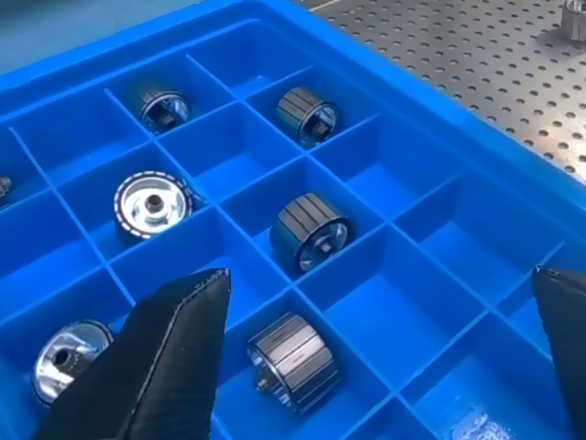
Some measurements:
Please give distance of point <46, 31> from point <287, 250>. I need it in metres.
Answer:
0.292 m
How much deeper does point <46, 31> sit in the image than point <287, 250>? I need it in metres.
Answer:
0.172 m
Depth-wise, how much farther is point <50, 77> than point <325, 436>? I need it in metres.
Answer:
0.075 m
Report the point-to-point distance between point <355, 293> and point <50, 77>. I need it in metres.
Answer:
0.185 m
